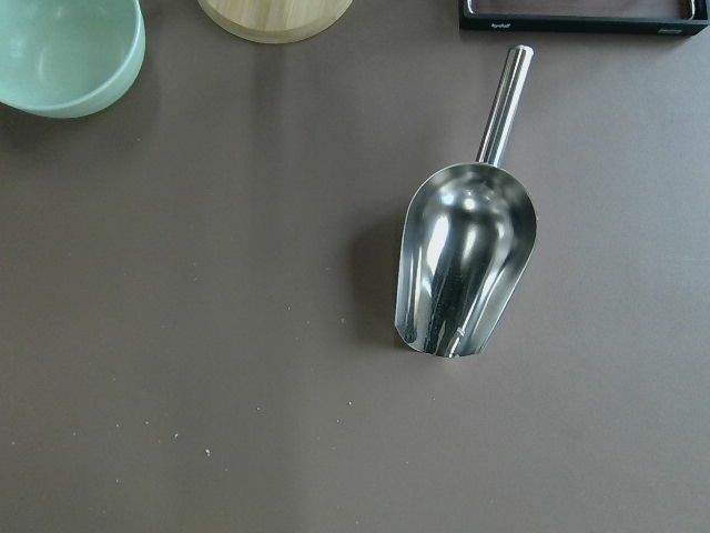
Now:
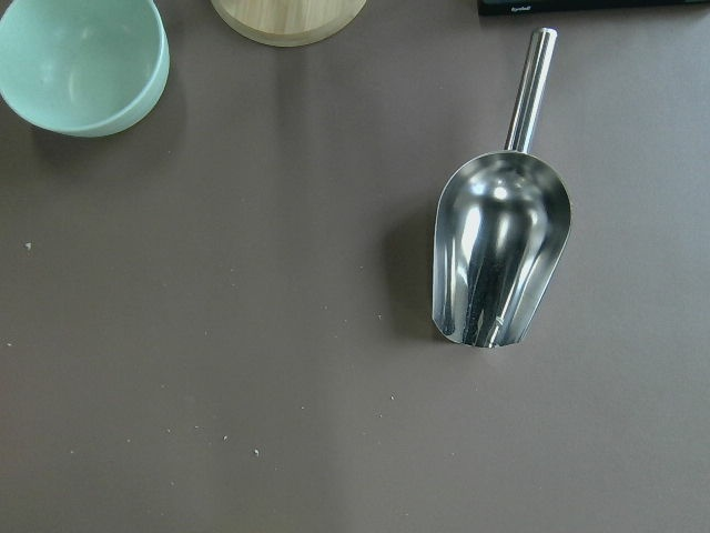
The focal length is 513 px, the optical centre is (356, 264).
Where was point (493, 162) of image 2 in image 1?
[463, 173]
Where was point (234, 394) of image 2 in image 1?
[188, 391]
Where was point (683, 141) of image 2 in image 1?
[649, 167]
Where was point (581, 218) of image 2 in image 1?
[547, 234]
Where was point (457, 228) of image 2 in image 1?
[425, 236]
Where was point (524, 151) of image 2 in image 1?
[494, 164]
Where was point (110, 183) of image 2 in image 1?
[74, 167]
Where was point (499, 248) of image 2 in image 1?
[465, 259]
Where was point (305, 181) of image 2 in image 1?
[276, 179]
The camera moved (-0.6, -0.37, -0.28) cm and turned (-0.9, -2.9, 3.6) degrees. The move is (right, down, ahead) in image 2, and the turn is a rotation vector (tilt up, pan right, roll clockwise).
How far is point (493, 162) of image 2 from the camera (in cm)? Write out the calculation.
Match in image 1: (463, 173)
Lens distortion: small
With the camera's turn undone = (463, 173) rotated by (0.9, 2.9, -3.6) degrees = (484, 156)
Parallax in x = 484 − 493 = -9 px, too small to triangulate
Depth ≈ 37.5 cm
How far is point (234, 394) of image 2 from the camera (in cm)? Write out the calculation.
Match in image 1: (188, 391)
Lens distortion: small
With the camera's turn undone = (188, 391) rotated by (0.9, 2.9, -3.6) degrees = (225, 390)
Parallax in x = 225 − 234 = -9 px, too small to triangulate
Depth ≈ 40.2 cm
